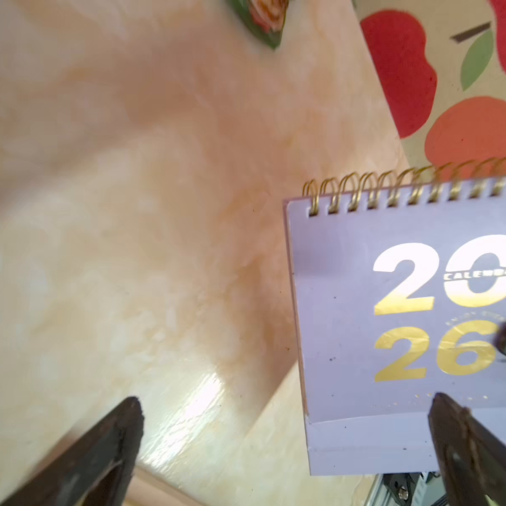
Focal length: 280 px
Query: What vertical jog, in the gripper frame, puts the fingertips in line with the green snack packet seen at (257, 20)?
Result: 5.7 inches up
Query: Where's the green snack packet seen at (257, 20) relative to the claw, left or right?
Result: left
